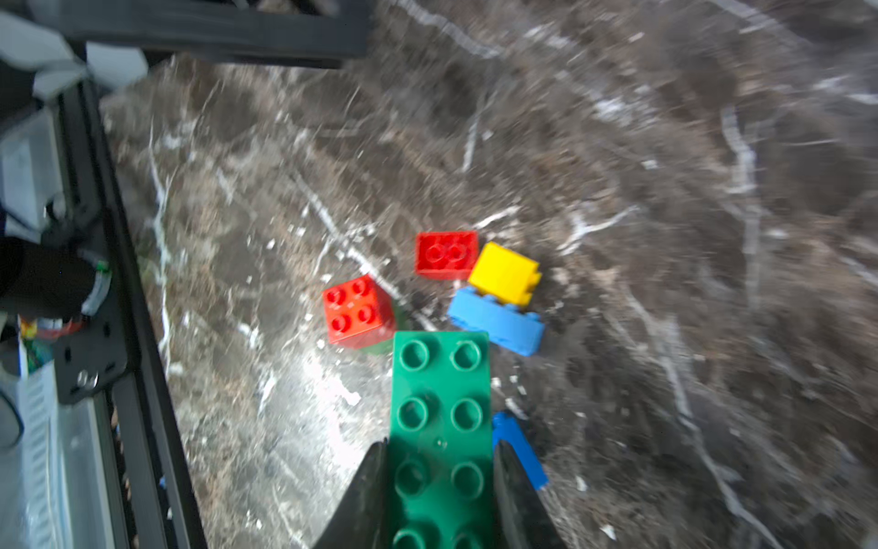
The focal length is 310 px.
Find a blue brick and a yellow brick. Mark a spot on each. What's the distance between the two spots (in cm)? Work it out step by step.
Blue brick: at (513, 328), depth ≈ 20.9 cm
Yellow brick: at (504, 275), depth ≈ 22.1 cm
Offset across the image ≈ 3.4 cm
Depth offset = 22.1 - 20.9 = 1.2 cm
Distance = √(offset across the image² + depth offset²) = √(3.4² + 1.2²) = 3.6 cm
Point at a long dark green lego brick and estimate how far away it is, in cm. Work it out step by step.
Location: (440, 473)
Edge pixels: (389, 440), (491, 440)
Size in pixels = 491 - 389 = 102 px
Real size ≈ 3.0 cm
Distance = focal length · real size / size in pixels = 310 · 3.0 / 102 = 9.1 cm
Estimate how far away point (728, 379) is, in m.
0.21
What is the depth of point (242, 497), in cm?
23.6
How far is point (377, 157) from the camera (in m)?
0.31
